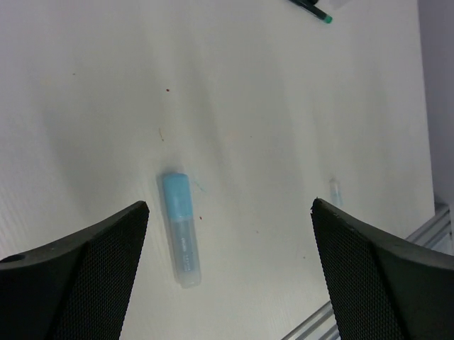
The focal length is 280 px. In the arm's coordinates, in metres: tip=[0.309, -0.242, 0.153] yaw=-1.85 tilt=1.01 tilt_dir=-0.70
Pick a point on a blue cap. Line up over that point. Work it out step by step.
Blue cap: pixel (177, 191)
Spot straight below the gripper: (149, 191)
Offset right in the picture ≈ 0.023 m
Offset up in the picture ≈ 0.000 m
Picture right, in the arm's axes = (cos(yaw), sin(yaw)) = (cos(-1.85), sin(-1.85)) = (-0.276, -0.961)
Picture up, in the arm's axes = (-sin(yaw), cos(yaw)) = (0.961, -0.276)
Move = offset right * picture right + offset up * picture up = 0.023 * (-0.276, -0.961) + 0.000 * (0.961, -0.276) = (-0.006, -0.022) m
Target = tip + move = (0.309, -0.242) + (-0.006, -0.022) = (0.303, -0.264) m
Distance to move = sqrt((-0.006)^2 + (-0.022)^2) = 0.023 m
Lined up before moving (within 0.02 m)? 0.023 >= 0.02, so no
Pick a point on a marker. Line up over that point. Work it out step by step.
Marker: pixel (323, 14)
Spot straight below the gripper: (149, 191)
Offset right in the picture ≈ 0.239 m
Offset up in the picture ≈ 0.240 m
Picture right, in the arm's axes = (cos(yaw), sin(yaw)) = (cos(-1.85), sin(-1.85)) = (-0.276, -0.961)
Picture up, in the arm's axes = (-sin(yaw), cos(yaw)) = (0.961, -0.276)
Move = offset right * picture right + offset up * picture up = 0.239 * (-0.276, -0.961) + 0.240 * (0.961, -0.276) = (0.165, -0.296) m
Target = tip + move = (0.309, -0.242) + (0.165, -0.296) = (0.474, -0.538) m
Distance to move = sqrt(0.165^2 + (-0.296)^2) = 0.339 m
Lined up before moving (within 0.02 m)? 0.339 >= 0.02, so no
